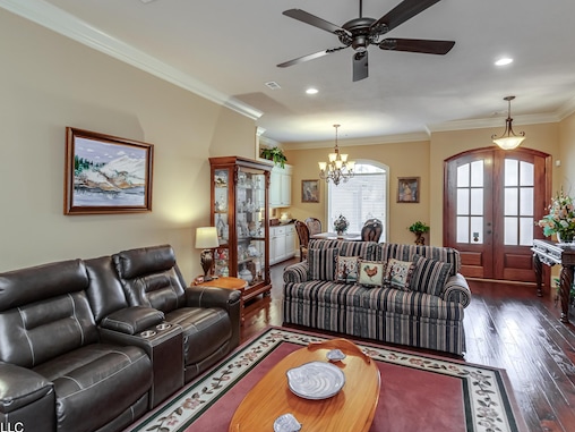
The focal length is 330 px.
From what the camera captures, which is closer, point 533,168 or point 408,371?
point 408,371

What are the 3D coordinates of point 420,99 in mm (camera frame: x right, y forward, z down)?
(2000, 4876, -1751)

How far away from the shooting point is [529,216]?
592 cm

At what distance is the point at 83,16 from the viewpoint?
2.76 m

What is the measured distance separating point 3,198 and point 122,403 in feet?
5.71

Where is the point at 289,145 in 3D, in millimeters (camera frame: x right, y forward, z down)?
(52, 8707, -1876)

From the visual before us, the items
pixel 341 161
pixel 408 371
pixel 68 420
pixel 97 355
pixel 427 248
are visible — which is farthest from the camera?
pixel 341 161

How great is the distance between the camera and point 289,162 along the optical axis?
8771 millimetres

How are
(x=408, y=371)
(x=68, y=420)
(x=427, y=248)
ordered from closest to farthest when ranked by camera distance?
1. (x=68, y=420)
2. (x=408, y=371)
3. (x=427, y=248)

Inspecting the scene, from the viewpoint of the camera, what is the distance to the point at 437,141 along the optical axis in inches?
257

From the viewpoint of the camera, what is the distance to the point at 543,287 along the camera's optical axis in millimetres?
5399

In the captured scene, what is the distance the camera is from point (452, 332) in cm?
321

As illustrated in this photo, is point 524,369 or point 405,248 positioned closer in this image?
point 524,369

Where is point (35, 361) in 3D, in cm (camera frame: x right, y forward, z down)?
(-164, 214, 94)

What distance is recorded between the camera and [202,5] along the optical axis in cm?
255

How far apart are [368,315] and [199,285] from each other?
6.40ft

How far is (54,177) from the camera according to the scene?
2.79 m

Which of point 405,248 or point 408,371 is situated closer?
point 408,371

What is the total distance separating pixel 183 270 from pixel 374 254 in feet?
7.92

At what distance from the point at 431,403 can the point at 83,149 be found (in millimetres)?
3576

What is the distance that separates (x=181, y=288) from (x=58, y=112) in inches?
75.8

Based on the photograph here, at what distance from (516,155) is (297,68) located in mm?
4745

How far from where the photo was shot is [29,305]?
226 cm
